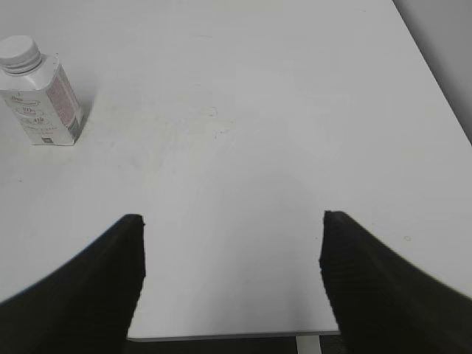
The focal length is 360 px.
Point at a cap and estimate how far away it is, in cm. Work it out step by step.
Position in the image: (20, 55)
Edges: (20, 35), (20, 73)
Size in pixels = 73 - 35 = 38 px
Real size: about 4.0 cm
Distance from the camera = focal length * real size / size in pixels = 360 * 4.0 / 38 = 37.9 cm
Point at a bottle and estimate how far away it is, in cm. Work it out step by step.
Position in the image: (37, 91)
Edges: (11, 37), (60, 145)
Size in pixels = sqrt((60 - 11)^2 + (145 - 37)^2) = 119 px
Real size: about 12.8 cm
Distance from the camera = focal length * real size / size in pixels = 360 * 12.8 / 119 = 38.7 cm
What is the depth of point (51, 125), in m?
0.416
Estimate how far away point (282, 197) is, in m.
0.399
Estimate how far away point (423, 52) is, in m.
0.575
